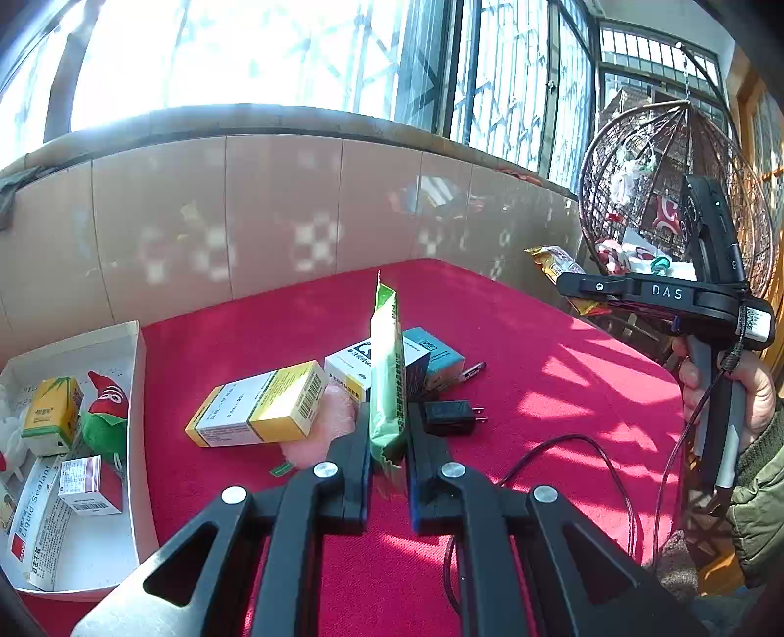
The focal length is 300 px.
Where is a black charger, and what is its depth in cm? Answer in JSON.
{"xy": [449, 417], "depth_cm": 23.8}
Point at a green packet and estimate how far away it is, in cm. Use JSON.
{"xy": [387, 373], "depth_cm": 10.1}
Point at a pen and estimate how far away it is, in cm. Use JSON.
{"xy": [471, 370], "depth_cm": 31.5}
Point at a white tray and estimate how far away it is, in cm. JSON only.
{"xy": [140, 441], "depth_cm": 17.2}
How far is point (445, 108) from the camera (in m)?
0.633
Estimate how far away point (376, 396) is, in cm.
9.4
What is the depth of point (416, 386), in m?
0.268
